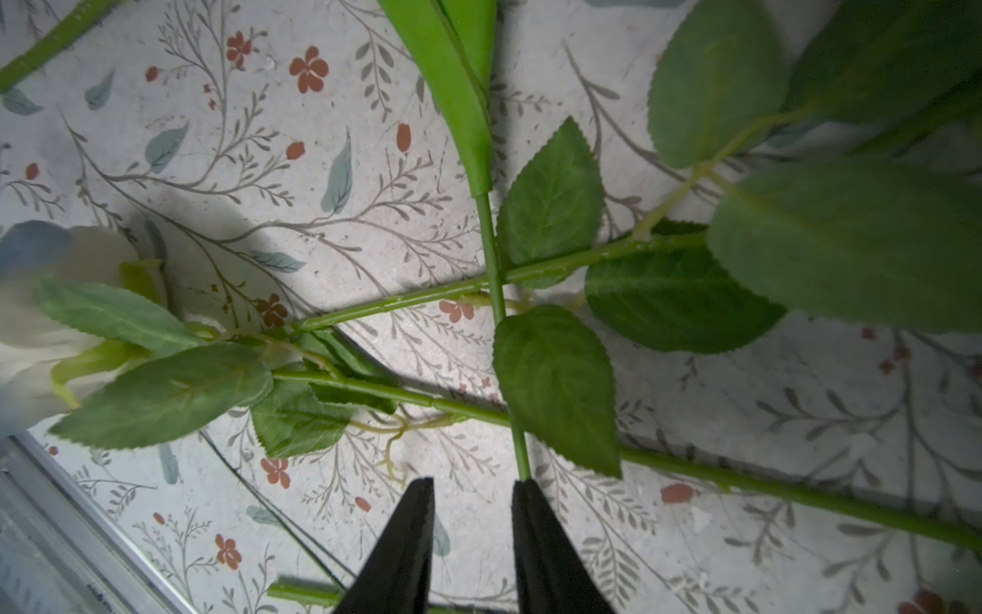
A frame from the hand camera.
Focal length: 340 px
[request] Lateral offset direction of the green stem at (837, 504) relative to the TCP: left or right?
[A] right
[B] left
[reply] [A] right
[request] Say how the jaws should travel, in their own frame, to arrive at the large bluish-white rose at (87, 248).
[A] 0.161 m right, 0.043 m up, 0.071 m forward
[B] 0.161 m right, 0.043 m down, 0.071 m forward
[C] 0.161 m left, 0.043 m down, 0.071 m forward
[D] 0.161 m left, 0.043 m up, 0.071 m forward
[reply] [D] 0.161 m left, 0.043 m up, 0.071 m forward
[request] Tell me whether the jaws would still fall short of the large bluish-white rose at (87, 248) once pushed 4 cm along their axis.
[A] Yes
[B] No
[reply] [A] Yes
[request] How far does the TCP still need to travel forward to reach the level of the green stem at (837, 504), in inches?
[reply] 0.3 in
